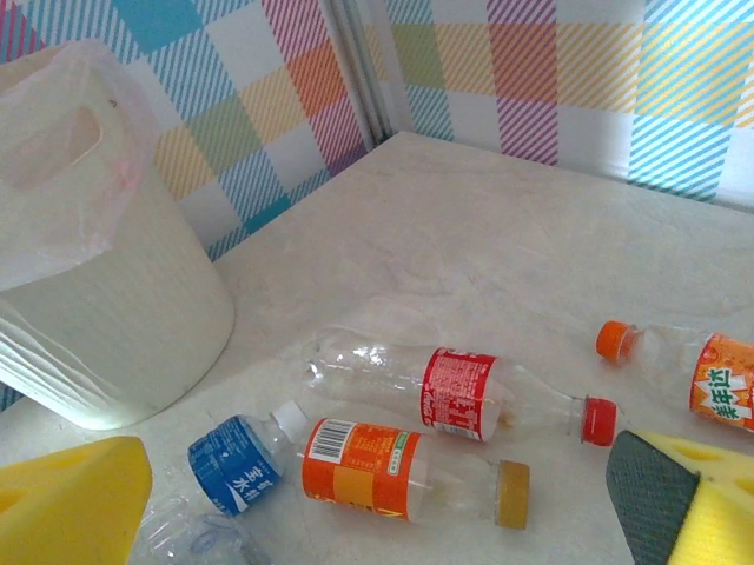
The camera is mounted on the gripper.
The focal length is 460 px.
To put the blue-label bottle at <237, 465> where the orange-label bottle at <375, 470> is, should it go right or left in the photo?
Right.
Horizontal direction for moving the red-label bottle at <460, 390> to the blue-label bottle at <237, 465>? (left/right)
Left.
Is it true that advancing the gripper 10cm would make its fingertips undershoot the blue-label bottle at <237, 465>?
Yes.
